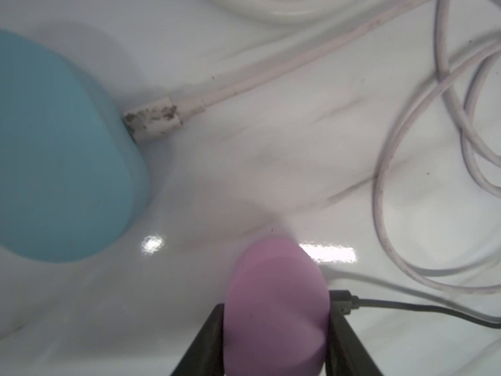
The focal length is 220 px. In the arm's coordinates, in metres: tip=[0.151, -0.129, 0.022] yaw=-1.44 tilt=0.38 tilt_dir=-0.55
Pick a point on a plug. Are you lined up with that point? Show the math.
Plug: pixel (343, 299)
Spot straight below the gripper: (277, 316)
Offset right in the picture ≈ 0.034 m
Offset up in the picture ≈ 0.000 m
Picture right, in the arm's axes = (cos(yaw), sin(yaw)) = (cos(-1.44), sin(-1.44)) = (0.130, -0.991)
Picture up, in the arm's axes = (-sin(yaw), cos(yaw)) = (0.991, 0.130)
Move = offset right · picture right + offset up · picture up = 0.034 · (0.130, -0.991) + 0.000 · (0.991, 0.130) = (0.004, -0.034) m
Target = tip + move = (0.151, -0.129) + (0.004, -0.034) = (0.155, -0.163) m
Distance to move = √(0.004² + (-0.034)²) = 0.034 m
Lined up (within 0.02 m)? 0.034 ≥ 0.02, so no
